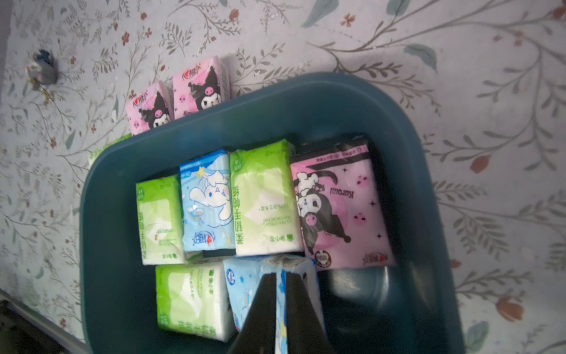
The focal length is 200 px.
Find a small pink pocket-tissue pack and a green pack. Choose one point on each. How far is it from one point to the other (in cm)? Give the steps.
Small pink pocket-tissue pack: at (342, 225), depth: about 11.9 cm
Green pack: at (264, 204), depth: about 14.0 cm
Gap in the image plane: about 5.0 cm
Depth gap = 14.0 - 11.9 = 2.1 cm
Total distance = sqrt(gap in the image plane^2 + depth gap^2) = sqrt(5.0^2 + 2.1^2) = 5.4 cm
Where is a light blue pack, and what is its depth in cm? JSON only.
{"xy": [205, 175], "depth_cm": 16.2}
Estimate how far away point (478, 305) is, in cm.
12.0
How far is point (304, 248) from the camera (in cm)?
12.9
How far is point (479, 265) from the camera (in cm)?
12.1
